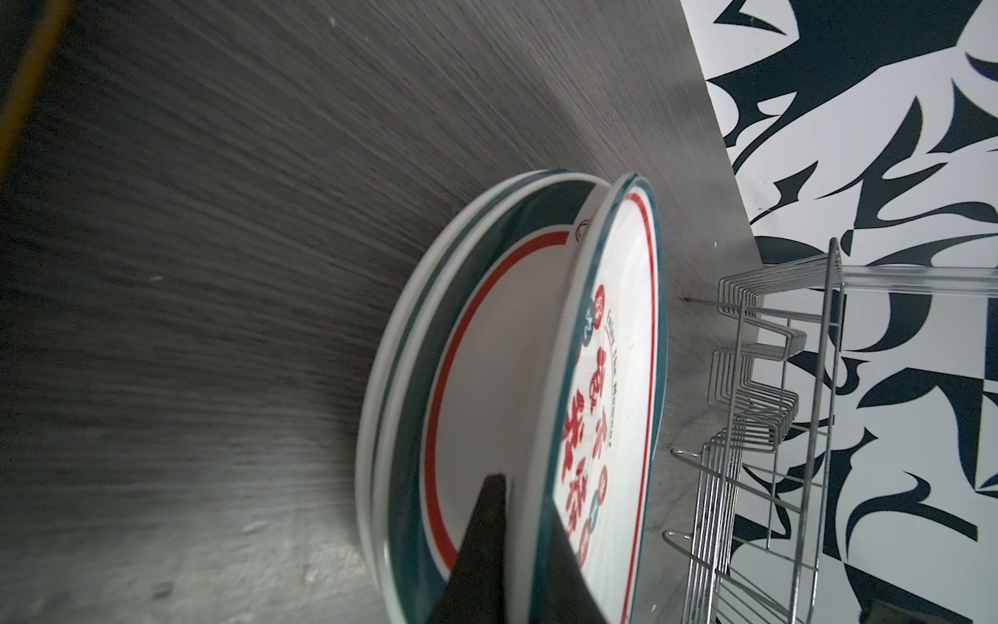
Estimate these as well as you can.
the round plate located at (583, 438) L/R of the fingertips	Right.
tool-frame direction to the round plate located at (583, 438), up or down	Down.
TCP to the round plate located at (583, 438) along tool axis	40 millimeters.
